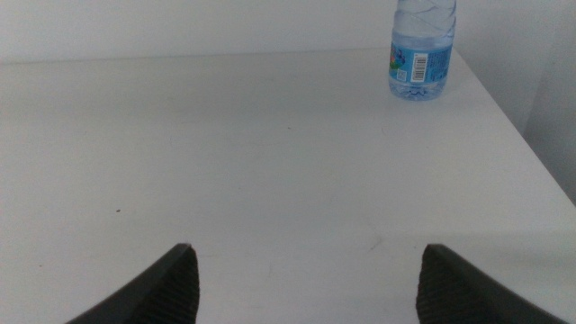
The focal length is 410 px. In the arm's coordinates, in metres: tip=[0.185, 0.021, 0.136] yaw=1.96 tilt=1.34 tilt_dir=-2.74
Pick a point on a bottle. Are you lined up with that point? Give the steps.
Bottle: pixel (423, 49)
Where the gripper would land, going straight down: below the picture
Offset right in the picture ~ 0.134 m
Offset up in the picture ~ 0.349 m
Picture right, in the arm's axes = (cos(yaw), sin(yaw)) = (cos(1.96), sin(1.96)) = (-0.379, 0.925)
Picture up, in the arm's axes = (-sin(yaw), cos(yaw)) = (-0.925, -0.379)
Move = offset right * picture right + offset up * picture up = 0.134 * (-0.379, 0.925) + 0.349 * (-0.925, -0.379) = (-0.374, -0.008) m
Target = tip + move = (0.185, 0.021) + (-0.374, -0.008) = (-0.189, 0.013) m
Length of the move = sqrt((-0.374)**2 + (-0.008)**2) = 0.374 m
Lined up (within 0.02 m)? 0.374 >= 0.02, so no
